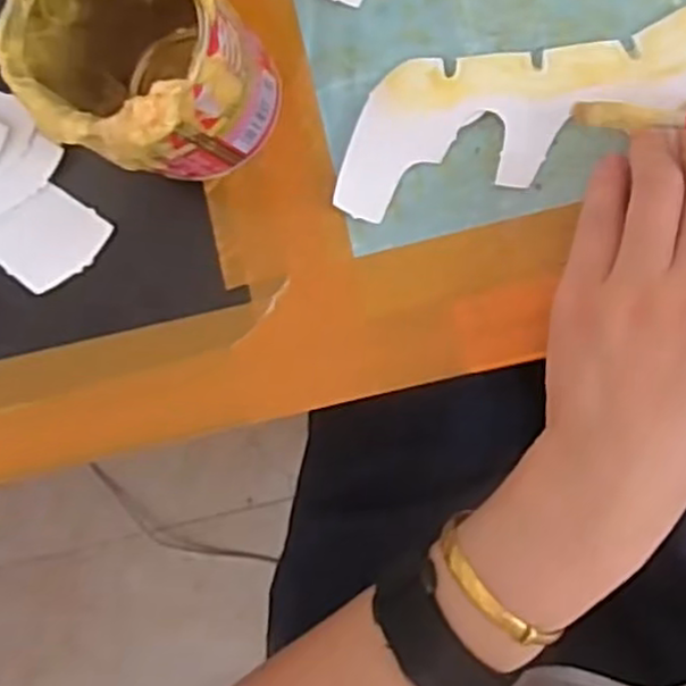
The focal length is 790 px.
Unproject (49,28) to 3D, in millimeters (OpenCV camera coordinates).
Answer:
(-95, -107, 280)

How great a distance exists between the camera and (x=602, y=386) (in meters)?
0.259

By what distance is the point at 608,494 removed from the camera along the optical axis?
10.26 inches

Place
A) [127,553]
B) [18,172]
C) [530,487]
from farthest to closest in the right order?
1. [127,553]
2. [18,172]
3. [530,487]

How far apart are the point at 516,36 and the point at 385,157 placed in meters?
0.070

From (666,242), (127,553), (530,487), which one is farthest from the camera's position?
(127,553)

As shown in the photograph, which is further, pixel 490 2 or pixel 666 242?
pixel 490 2

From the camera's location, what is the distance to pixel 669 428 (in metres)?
0.254

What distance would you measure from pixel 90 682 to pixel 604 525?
1.014 meters

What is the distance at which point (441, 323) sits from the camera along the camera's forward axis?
30.0 centimetres

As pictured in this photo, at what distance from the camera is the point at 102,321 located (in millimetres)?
343

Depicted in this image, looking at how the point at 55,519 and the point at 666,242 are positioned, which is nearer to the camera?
the point at 666,242

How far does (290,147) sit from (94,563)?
2.993ft

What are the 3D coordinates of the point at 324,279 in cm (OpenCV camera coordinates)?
(-0.5, -2.5, 30.9)

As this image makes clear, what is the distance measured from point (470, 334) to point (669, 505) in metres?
0.094

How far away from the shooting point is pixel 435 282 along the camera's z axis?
0.986 feet

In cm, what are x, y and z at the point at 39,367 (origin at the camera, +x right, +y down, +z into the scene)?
(-11.0, 0.6, 33.4)

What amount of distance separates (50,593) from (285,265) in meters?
0.936

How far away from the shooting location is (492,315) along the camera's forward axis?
0.295m

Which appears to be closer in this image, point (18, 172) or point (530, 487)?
point (530, 487)

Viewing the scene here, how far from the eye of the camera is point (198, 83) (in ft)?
0.827

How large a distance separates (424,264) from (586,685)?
0.243 meters

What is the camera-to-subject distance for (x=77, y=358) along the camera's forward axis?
1.085ft
